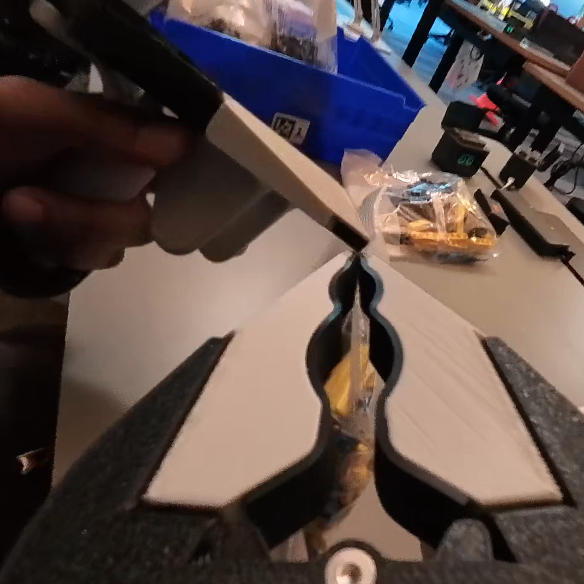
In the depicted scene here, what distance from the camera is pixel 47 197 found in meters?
0.185

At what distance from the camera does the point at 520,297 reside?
0.461 metres

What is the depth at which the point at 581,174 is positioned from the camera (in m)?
3.948

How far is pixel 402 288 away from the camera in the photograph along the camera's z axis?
0.110m

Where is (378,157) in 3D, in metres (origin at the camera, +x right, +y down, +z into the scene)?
(0.115, -0.167, 0.541)

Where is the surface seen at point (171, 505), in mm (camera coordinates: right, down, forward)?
(-16, 31, 67)

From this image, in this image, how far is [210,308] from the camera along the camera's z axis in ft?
1.033

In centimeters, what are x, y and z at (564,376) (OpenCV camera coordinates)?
(26.5, 8.2, 38.3)

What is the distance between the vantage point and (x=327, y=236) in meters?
0.425

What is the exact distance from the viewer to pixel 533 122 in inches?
94.94

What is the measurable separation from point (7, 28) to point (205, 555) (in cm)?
23.9

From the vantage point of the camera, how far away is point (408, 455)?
0.069 metres

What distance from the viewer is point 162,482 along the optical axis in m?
0.070
